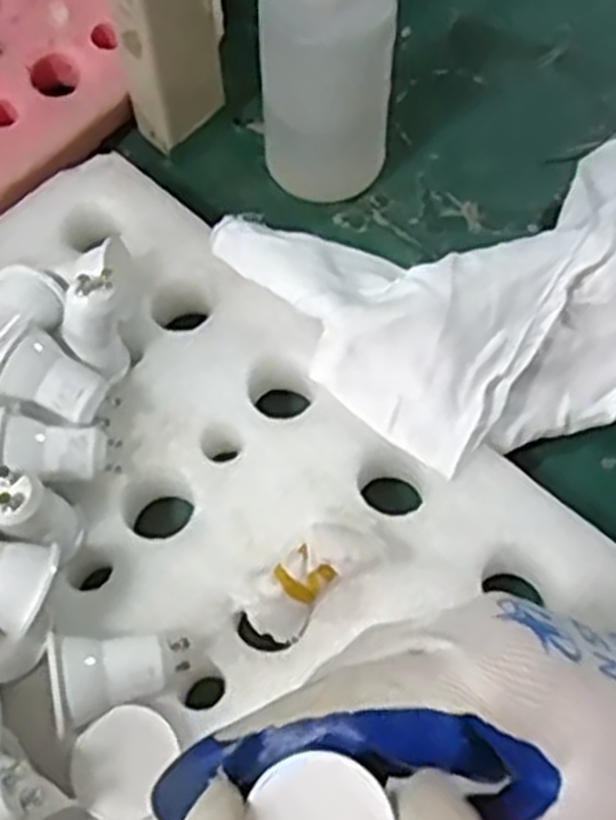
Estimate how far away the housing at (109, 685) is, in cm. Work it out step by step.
Endpoints: (48, 666), (189, 666)
Actual size ~ 4.7 cm
Apparent size = 189 - 48 = 141 px
Focal length ~ 970 px
Depth = focal length * actual size / apparent size = 970 * 4.7 / 141 = 32.3 cm
